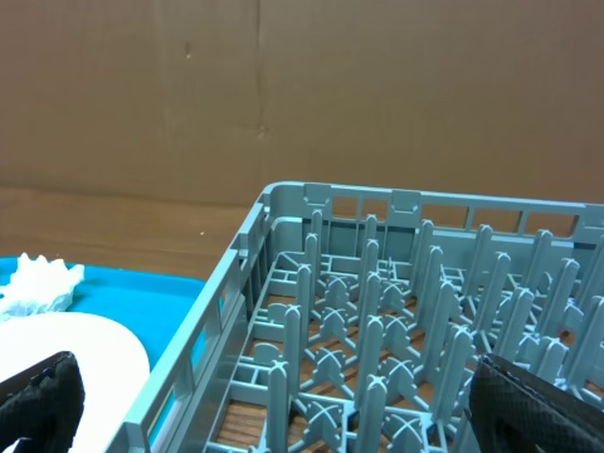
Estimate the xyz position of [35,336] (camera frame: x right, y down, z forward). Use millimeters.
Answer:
(-228, 94, 332)

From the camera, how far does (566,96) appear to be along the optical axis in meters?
0.519

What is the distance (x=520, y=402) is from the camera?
80 mm

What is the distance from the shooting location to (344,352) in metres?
0.343

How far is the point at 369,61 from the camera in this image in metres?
0.529

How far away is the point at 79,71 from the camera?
0.581 metres

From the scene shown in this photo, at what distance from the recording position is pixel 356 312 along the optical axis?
388mm

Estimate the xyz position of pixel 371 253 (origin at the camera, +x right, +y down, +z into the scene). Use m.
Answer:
(0.072, 0.028, 0.434)

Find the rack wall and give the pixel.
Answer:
(253, 290)

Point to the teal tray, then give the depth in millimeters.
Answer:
(146, 303), 403 millimeters

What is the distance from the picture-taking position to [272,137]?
0.588 m

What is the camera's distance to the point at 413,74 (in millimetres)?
529

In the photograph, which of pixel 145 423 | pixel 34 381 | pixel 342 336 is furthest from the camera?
pixel 342 336

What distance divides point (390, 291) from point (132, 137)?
456 mm

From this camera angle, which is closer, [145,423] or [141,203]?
[145,423]

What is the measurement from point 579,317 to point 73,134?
0.695 metres

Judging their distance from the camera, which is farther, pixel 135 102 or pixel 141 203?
pixel 141 203

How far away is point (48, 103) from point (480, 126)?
63.5cm

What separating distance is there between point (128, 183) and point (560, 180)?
63.3cm
